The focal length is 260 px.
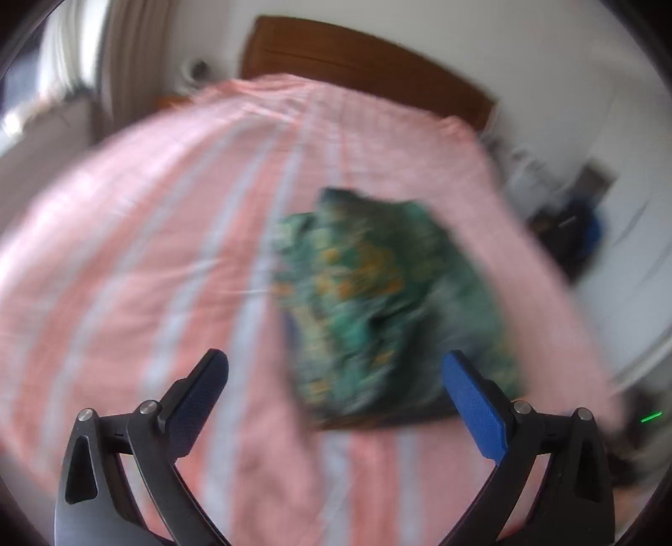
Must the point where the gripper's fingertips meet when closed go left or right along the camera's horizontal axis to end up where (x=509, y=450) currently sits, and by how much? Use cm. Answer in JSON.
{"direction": "right", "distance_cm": 4.7}

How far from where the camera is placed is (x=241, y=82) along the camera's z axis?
1267 mm

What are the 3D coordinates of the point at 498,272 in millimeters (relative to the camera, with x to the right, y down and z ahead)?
(469, -15, 637)

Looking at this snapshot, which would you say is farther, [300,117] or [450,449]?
[300,117]

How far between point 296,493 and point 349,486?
0.056m

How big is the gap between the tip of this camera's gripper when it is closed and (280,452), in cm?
16.9

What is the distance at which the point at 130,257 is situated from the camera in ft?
0.938

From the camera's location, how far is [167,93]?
130.0cm

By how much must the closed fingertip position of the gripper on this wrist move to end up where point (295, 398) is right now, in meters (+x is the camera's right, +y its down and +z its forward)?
(-0.041, 0.095, 0.126)

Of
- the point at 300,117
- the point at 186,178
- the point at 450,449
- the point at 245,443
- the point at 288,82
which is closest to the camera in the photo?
the point at 245,443

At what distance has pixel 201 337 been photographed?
0.865ft

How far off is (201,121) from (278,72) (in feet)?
3.748

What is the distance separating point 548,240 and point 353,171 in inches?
74.24

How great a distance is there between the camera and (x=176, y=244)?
33.2 centimetres

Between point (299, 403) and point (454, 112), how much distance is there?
79.45 inches

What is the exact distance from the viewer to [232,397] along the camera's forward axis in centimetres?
23.5

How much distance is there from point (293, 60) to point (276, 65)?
0.123 meters

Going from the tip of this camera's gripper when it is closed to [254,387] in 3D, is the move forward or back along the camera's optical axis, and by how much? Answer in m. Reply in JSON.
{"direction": "forward", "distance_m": 0.120}

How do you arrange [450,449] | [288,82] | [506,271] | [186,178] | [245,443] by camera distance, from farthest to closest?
1. [288,82]
2. [506,271]
3. [186,178]
4. [450,449]
5. [245,443]

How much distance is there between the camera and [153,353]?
0.746ft

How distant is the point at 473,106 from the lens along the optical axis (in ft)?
4.576

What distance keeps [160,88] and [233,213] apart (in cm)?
201.3

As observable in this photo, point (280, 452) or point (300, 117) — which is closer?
point (280, 452)

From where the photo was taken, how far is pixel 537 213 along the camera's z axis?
1678 mm

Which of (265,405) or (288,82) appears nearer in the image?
(265,405)

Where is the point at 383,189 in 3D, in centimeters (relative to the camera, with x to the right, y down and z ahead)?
(14.3, -25.4, 71.1)

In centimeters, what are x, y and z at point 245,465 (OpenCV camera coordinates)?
(-8.4, 17.8, 19.0)
